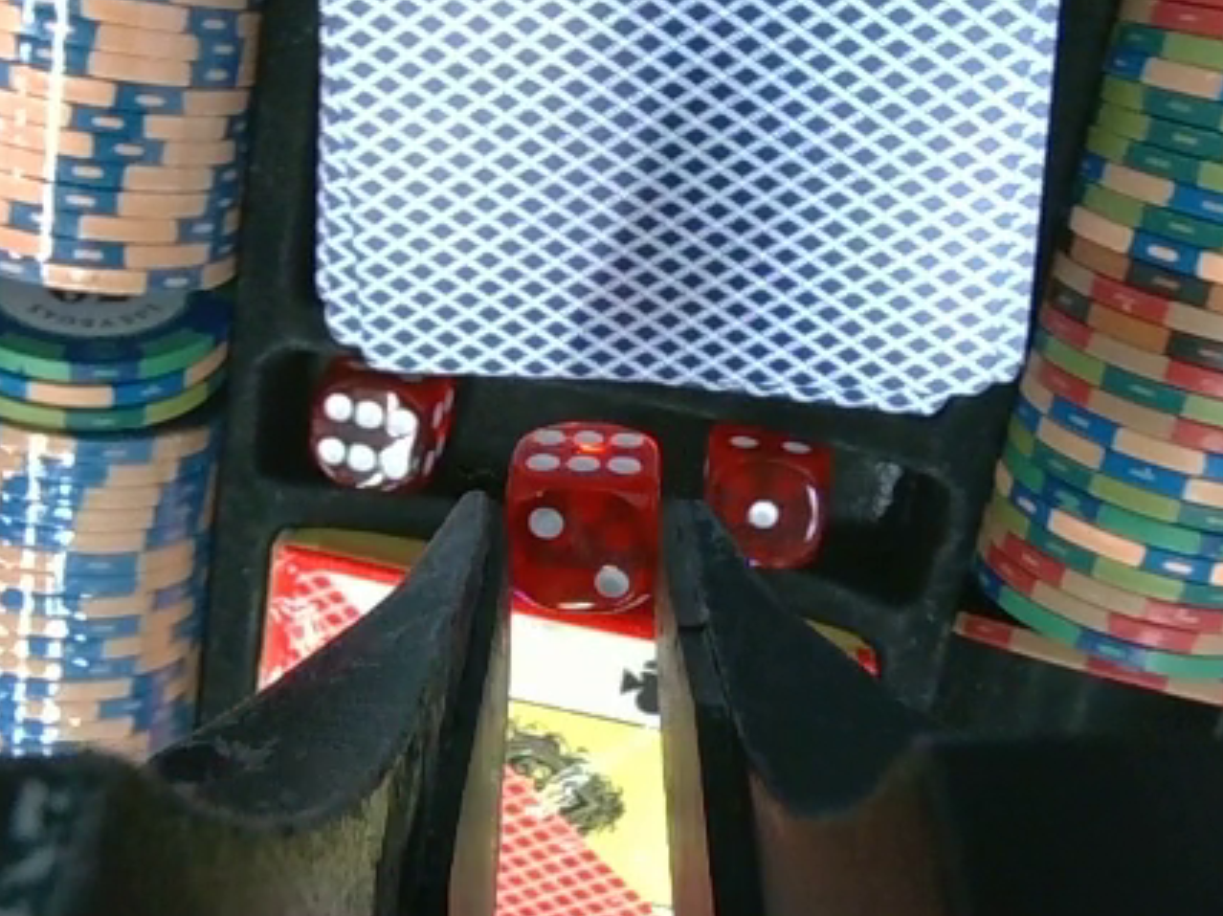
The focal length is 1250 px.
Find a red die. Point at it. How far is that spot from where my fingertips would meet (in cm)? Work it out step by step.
Where the fingertips would meet: at (596, 519), depth ≈ 14.9 cm
Red die: at (581, 495), depth ≈ 14.2 cm
Forward = object depth - fingertip depth = 14.2 - 14.9 = -0.7 cm
Right of the fingertips ≈ -0.2 cm
Down from the fingertips ≈ -0.4 cm
Distance = √(forward² + right² + down²) = √((-0.7)² + (-0.2)² + (-0.4)²) = 0.8 cm
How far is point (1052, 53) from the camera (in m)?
0.153
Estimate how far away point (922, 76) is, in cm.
15.5
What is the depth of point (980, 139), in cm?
15.8
